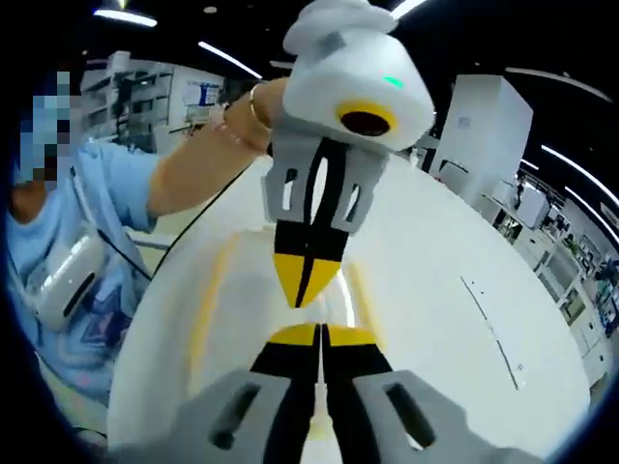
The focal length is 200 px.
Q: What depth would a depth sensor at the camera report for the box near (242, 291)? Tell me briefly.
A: The box near (242, 291) appears at a camera distance of 244 millimetres.
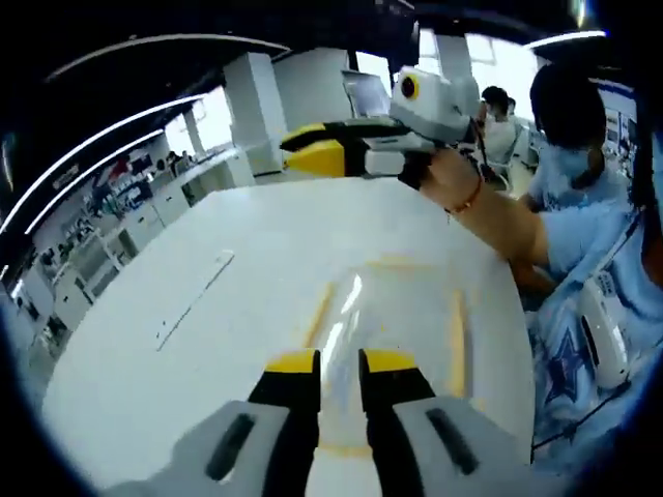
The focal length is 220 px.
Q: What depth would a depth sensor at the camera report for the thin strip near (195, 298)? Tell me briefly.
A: The thin strip near (195, 298) appears at a camera distance of 376 millimetres.
